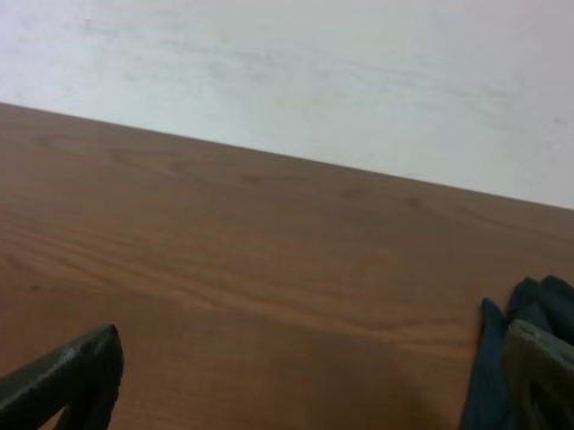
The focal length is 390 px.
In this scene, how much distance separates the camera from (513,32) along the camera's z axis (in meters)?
0.469

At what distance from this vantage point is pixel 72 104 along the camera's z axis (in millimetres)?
640

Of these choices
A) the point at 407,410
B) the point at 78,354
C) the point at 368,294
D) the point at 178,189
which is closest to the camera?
the point at 78,354

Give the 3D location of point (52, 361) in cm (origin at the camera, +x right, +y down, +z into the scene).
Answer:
(-4.5, 2.8, 7.7)

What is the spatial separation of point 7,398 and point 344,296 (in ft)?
1.016

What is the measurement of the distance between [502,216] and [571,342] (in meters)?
0.245

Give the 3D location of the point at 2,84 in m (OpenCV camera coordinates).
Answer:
(-0.458, -0.212, 0.648)

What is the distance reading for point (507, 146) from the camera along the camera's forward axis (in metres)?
0.537

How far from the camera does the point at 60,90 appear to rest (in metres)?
0.632

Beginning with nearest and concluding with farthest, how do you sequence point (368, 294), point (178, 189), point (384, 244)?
point (368, 294) < point (384, 244) < point (178, 189)

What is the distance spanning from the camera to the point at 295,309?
33.6 cm

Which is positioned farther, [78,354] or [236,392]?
[236,392]

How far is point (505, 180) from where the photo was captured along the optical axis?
562mm

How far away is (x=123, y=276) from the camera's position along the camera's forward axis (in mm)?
350

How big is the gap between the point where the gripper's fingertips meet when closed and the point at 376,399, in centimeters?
20.8

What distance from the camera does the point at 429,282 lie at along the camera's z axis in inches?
15.22

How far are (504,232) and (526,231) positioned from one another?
39mm

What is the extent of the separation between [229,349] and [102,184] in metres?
0.290

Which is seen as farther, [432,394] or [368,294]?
[368,294]

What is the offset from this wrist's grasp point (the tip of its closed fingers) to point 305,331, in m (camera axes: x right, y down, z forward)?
(0.010, 0.061, 0.222)

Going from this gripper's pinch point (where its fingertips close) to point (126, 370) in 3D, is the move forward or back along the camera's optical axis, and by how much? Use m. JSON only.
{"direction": "forward", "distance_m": 0.177}

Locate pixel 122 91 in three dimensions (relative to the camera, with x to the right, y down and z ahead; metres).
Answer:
(-0.253, -0.191, 0.611)

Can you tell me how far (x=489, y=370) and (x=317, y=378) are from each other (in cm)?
13.7

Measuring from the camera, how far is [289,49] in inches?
20.80

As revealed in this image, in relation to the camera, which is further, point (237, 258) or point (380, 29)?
point (380, 29)

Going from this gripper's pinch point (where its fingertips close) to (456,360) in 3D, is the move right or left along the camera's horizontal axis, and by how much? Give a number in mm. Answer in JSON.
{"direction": "right", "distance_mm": 132}

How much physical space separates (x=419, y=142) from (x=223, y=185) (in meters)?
0.289
